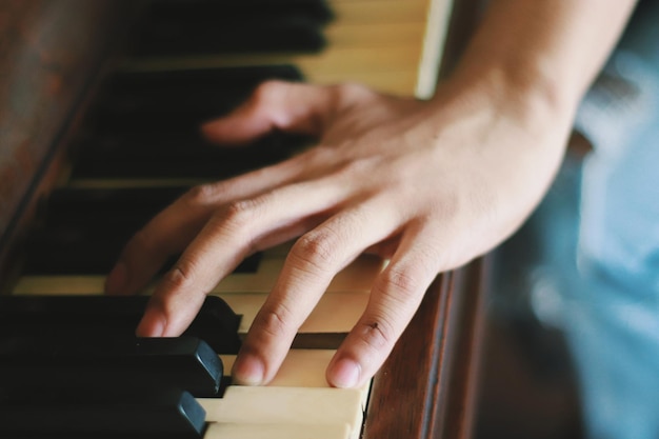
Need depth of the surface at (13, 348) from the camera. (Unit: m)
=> 0.323 m.
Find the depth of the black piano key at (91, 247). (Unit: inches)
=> 14.9 in.
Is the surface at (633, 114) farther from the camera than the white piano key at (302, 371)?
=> Yes.
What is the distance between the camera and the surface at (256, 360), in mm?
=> 318 mm.
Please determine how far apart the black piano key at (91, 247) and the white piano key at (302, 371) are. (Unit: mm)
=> 106 mm.
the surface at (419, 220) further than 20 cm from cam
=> Yes.
